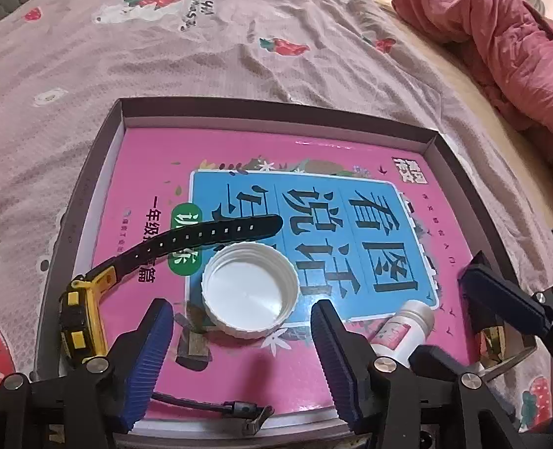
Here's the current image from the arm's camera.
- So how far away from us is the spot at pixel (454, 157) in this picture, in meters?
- About 0.255 meters
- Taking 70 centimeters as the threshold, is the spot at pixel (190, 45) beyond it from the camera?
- No
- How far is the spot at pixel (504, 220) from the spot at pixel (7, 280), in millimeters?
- About 468 millimeters
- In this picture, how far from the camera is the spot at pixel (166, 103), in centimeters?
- About 21.5 centimeters
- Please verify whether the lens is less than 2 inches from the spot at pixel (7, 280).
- No
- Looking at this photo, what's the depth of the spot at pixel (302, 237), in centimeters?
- About 19.6 centimeters
